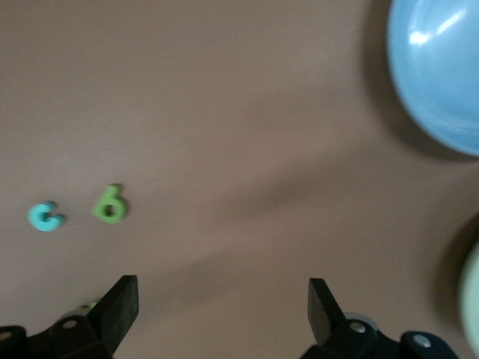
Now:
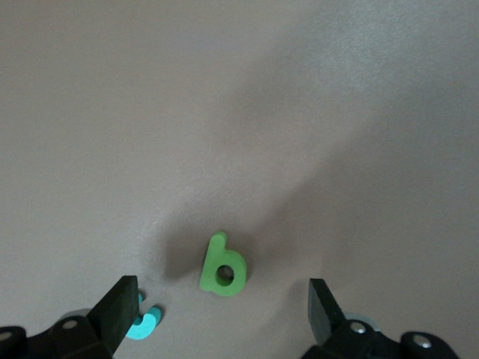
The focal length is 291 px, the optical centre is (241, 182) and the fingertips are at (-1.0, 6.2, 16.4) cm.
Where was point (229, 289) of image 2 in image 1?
[110, 219]
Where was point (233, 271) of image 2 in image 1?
[115, 210]
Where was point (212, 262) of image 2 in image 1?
[102, 201]
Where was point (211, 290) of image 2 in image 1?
[98, 216]
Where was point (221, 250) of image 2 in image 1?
[111, 196]
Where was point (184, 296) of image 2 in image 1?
[80, 215]
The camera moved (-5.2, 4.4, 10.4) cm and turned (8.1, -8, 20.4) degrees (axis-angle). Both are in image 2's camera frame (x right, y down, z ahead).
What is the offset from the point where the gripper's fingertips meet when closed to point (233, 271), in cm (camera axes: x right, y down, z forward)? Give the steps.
Match in image 1: (115, 210)
Lens distortion: small
Corrected for the turn = (115, 210) rotated by (-8.1, 8, -20.4) degrees = (181, 284)
Disparity in x = 181 - 233 = -52 px
Pixels from centre = 181 - 241 = -60 px
Depth = (focal length * move right - pixels from centre * move ahead) / disparity = (291 * (-5.2) - (-60) * 10.4) / (-52) = (-1513.2 - (-624)) / (-52) = -889.2 / (-52) = 17.1 cm
Right of the camera = (x - centre x) * depth / focal length = (233 - 241) * 17.1 / 291 = -0.5 cm
Down from the camera = (y - centre y) * depth / focal length = (271 - 182) * 17.1 / 291 = 5.2 cm
Offset = (right, down, depth) - fingertips = (-0.5, 5.2, 17.1) - (-1.0, 6.2, 16.4) = (0.5, -1.0, 0.7) cm
Between the fingers? maybe
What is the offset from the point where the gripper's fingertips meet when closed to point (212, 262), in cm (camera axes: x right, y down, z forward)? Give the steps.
Match in image 1: (102, 201)
Lens distortion: small
Corrected for the turn = (102, 201) rotated by (-8.1, 8, -20.4) degrees = (167, 280)
Disparity in x = 167 - 212 = -45 px
Pixels from centre = 167 - 241 = -74 px
Depth = (focal length * move right - pixels from centre * move ahead) / disparity = (291 * (-5.2) - (-74) * 10.4) / (-45) = (-1513.2 - (-769.6)) / (-45) = -743.6 / (-45) = 16.5 cm
Right of the camera = (x - centre x) * depth / focal length = (212 - 241) * 16.5 / 291 = -1.6 cm
Down from the camera = (y - centre y) * depth / focal length = (262 - 182) * 16.5 / 291 = 4.5 cm
Offset = (right, down, depth) - fingertips = (-1.6, 4.5, 16.5) - (-1.0, 6.2, 16.4) = (-0.6, -1.7, 0.1) cm
Between the fingers? maybe
